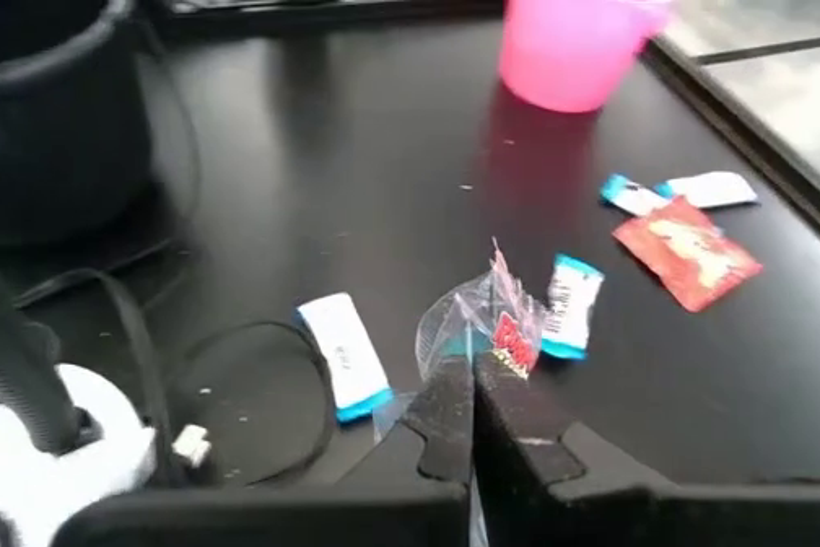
The depth at the pink cup is 44.9 cm.
The width of the red packet seen at (676,241) is 8.2 cm.
By my estimate, the red packet seen at (676,241) is 41.1 cm from the camera.
